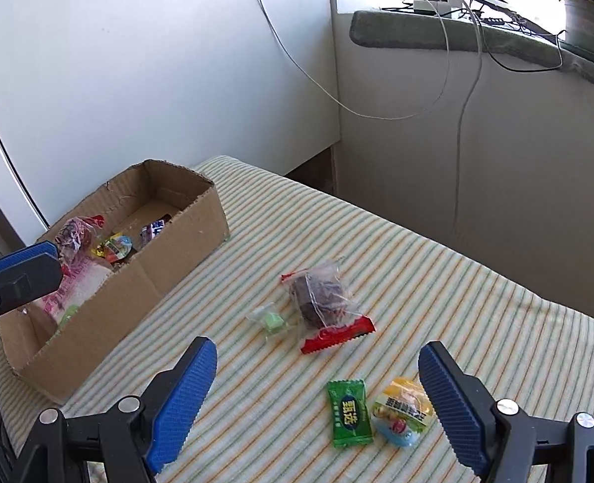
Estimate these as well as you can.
- Point to a green packet. Answer in JSON.
- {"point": [350, 414]}
- Point to the cardboard box, then give the depth in cm. Answer in JSON.
- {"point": [153, 292], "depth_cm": 25.0}
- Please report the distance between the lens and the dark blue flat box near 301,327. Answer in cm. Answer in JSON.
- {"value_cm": null}
